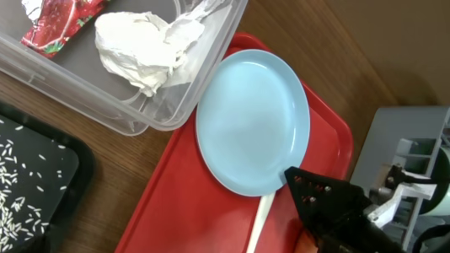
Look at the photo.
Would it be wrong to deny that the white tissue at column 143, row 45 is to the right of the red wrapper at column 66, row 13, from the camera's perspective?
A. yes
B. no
A.
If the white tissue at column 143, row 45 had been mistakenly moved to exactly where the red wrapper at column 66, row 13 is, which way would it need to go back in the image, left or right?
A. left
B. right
B.
